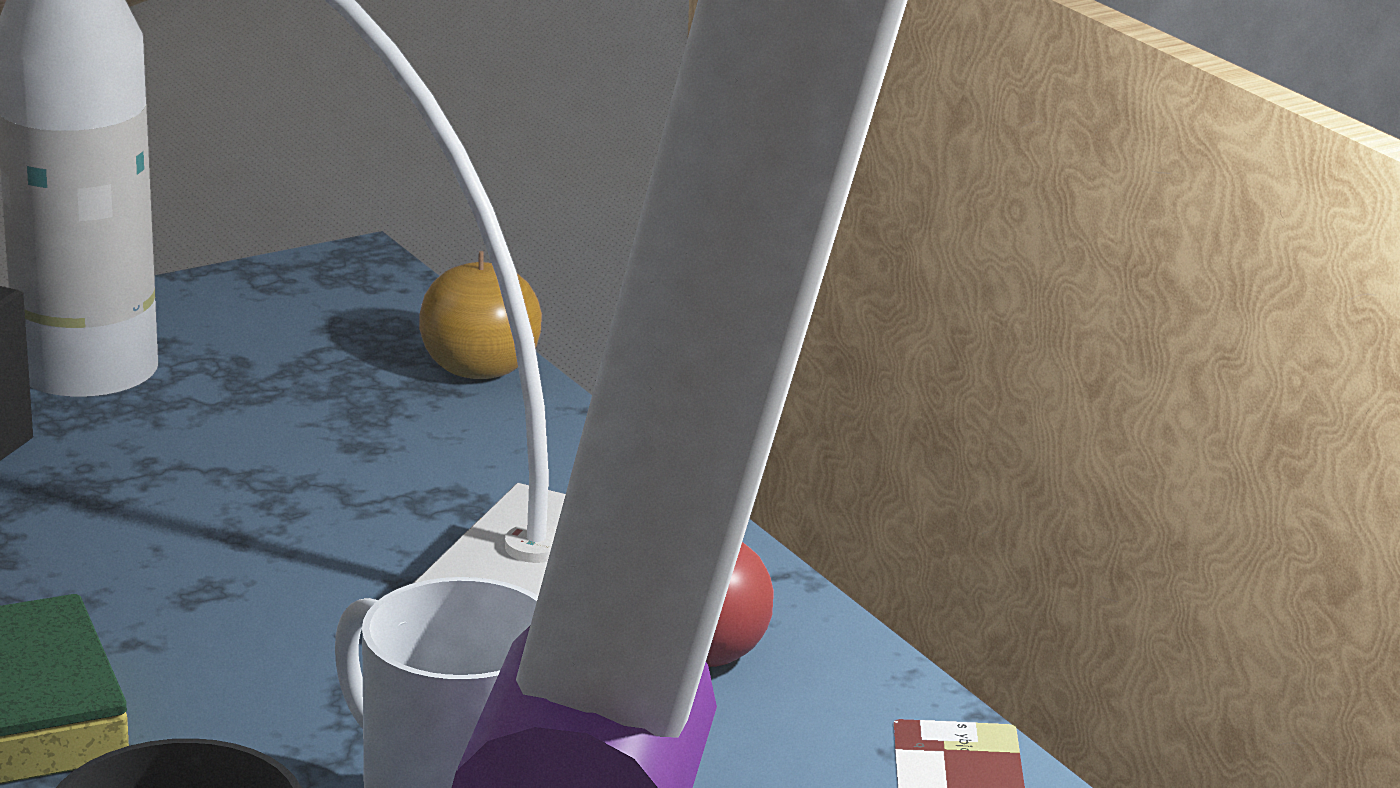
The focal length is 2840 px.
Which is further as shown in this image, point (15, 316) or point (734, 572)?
point (15, 316)

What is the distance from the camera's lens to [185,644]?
4.208 ft

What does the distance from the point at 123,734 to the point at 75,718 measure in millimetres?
23

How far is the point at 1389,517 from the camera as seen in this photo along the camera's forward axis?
134.1 cm

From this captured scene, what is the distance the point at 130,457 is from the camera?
144.1 centimetres

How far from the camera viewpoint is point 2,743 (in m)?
1.168

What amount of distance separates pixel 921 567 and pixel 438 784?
0.628m

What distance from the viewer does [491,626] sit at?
1.164 m

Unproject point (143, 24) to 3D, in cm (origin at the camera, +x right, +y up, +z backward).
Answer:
(-89.4, 59.4, -455.9)

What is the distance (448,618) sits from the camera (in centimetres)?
116.3

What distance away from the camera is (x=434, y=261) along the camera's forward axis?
3764 mm

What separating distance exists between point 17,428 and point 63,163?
13.6cm

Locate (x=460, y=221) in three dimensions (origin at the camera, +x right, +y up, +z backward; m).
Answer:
(-0.328, 0.236, -3.890)

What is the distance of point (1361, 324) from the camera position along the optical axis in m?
1.331

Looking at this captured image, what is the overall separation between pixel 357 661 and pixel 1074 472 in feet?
1.651

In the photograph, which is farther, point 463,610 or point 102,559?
point 102,559

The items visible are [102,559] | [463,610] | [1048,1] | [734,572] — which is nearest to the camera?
[463,610]
